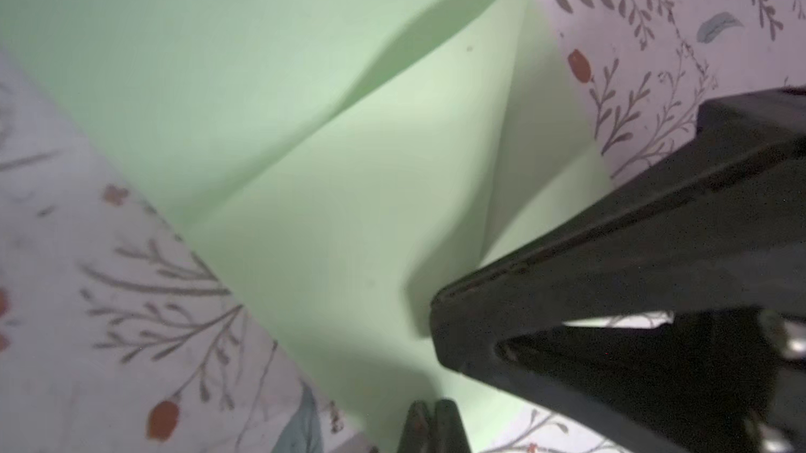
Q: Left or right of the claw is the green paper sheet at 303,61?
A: The green paper sheet at 303,61? left.
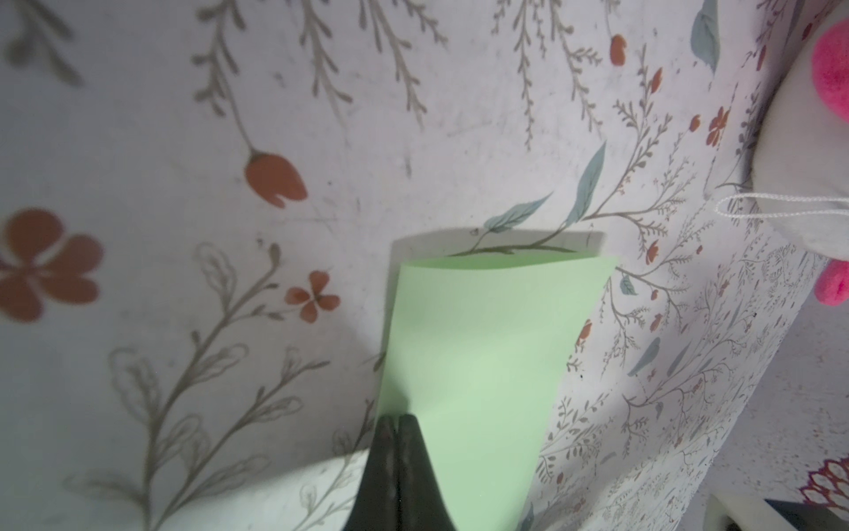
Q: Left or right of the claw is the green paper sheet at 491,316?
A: The green paper sheet at 491,316? right.
